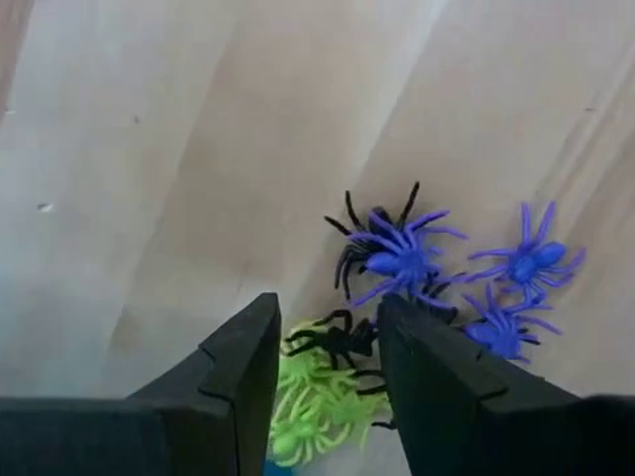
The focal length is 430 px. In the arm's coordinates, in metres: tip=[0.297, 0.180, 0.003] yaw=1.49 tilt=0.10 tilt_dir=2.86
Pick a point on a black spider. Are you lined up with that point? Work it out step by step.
Black spider: pixel (334, 337)
Spot straight below the gripper: (328, 297)
Offset right in the picture ~ 0.001 m
Offset up in the picture ~ -0.012 m
Picture right, in the arm's axes = (cos(yaw), sin(yaw)) = (cos(1.49), sin(1.49)) = (0.081, 0.997)
Picture up, in the arm's axes = (-sin(yaw), cos(yaw)) = (-0.997, 0.081)
Move = offset right * picture right + offset up * picture up = 0.001 * (0.081, 0.997) + (-0.012) * (-0.997, 0.081) = (0.012, 0.000) m
New position = tip + move = (0.297, 0.180) + (0.012, 0.000) = (0.309, 0.180) m
Distance to move = sqrt(0.012**2 + 0.000**2) = 0.012 m
Lined up (within 0.02 m)? 0.012 < 0.02, so yes
